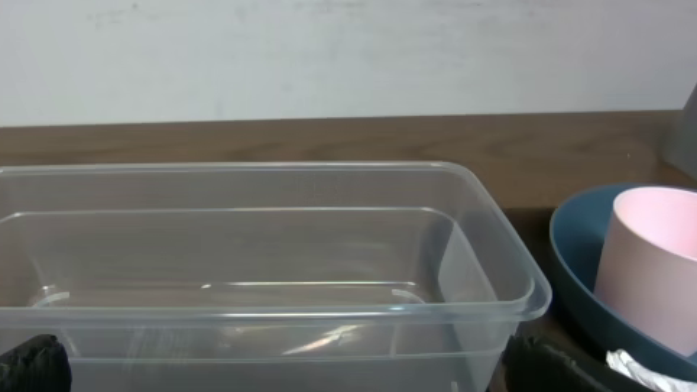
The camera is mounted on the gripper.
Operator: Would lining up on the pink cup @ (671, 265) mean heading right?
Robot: Yes
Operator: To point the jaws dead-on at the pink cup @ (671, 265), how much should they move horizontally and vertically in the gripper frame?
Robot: 19.9 cm right, then 6.7 cm down
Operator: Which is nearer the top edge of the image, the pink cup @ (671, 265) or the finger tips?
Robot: The pink cup @ (671, 265)
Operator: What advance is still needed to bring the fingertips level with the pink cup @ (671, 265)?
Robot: 12.7 cm
